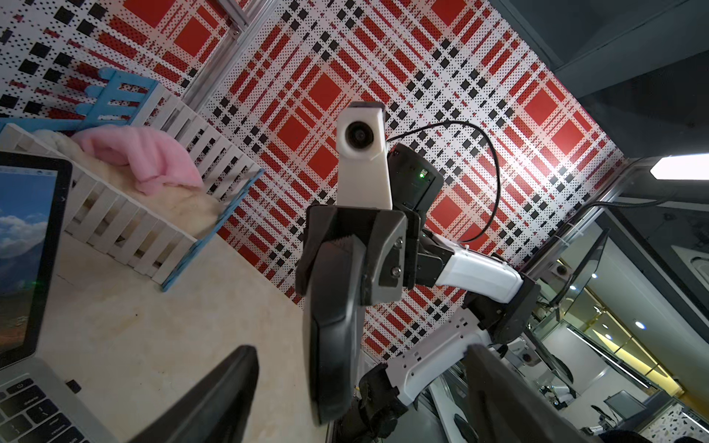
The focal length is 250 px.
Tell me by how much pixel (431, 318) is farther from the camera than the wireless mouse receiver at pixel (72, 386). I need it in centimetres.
Approx. 51.0 centimetres.
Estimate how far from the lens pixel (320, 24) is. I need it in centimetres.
Approx. 65.9 centimetres.
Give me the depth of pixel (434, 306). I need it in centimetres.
Approx. 77.4 centimetres.
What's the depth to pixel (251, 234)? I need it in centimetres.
Approx. 74.5 centimetres.
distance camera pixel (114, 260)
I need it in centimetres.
Approx. 41.0 centimetres.
